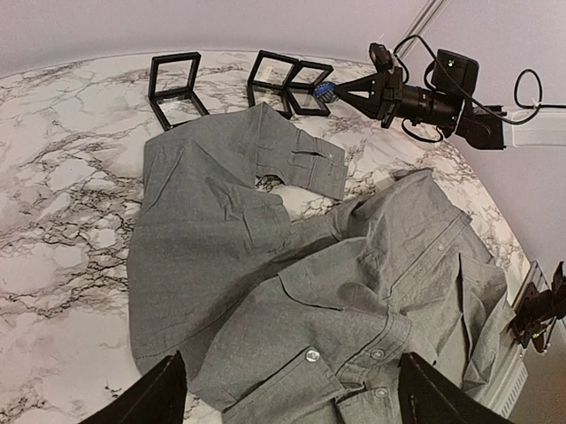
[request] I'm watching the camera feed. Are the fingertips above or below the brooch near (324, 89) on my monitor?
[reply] Below
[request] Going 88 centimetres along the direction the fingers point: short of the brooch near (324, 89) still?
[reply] No
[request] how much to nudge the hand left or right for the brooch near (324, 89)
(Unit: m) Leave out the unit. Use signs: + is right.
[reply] +0.054
